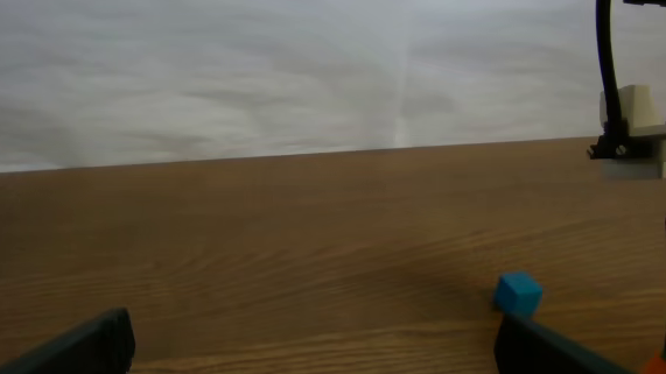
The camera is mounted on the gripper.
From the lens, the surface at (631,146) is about 9 inches away.
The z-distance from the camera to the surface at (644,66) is 29 inches.
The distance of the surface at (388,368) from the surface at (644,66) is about 30 inches.
